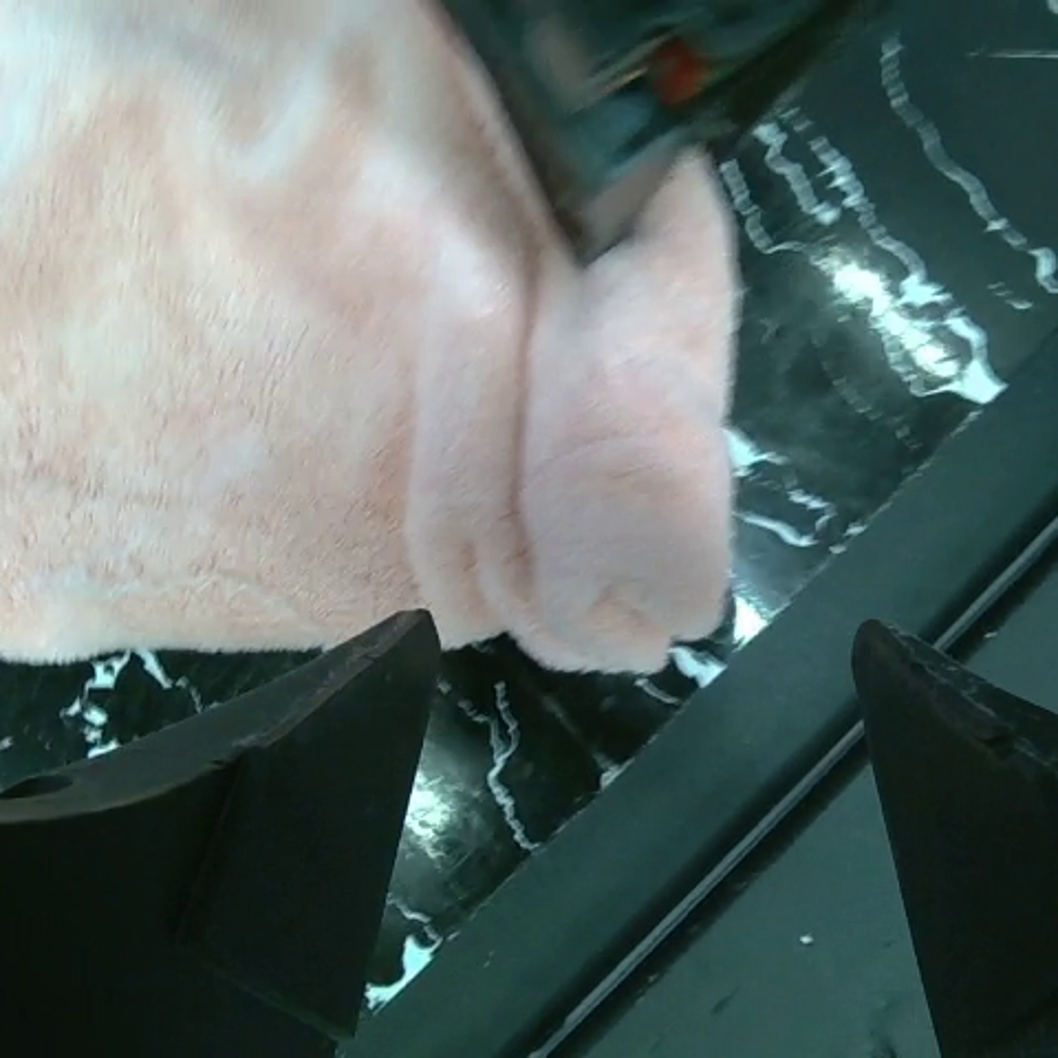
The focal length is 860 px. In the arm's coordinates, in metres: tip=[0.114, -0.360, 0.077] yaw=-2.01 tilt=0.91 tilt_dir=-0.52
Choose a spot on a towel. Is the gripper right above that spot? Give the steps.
Towel: pixel (292, 380)
Going straight down, the gripper lands at: (624, 631)
Offset right in the image: about -0.074 m
Offset up in the image: about 0.055 m
Image right, in the arm's axes = (cos(yaw), sin(yaw)) = (cos(-2.01), sin(-2.01)) = (-0.425, -0.905)
Image up, in the arm's axes = (-sin(yaw), cos(yaw)) = (0.905, -0.425)
Move = offset right * image right + offset up * image up = -0.074 * (-0.425, -0.905) + 0.055 * (0.905, -0.425) = (0.081, 0.044) m
New position = tip + move = (0.114, -0.360) + (0.081, 0.044) = (0.195, -0.316) m
Distance to move = sqrt(0.081^2 + 0.044^2) = 0.092 m
Lined up (within 0.02 m)? 0.092 >= 0.02, so no
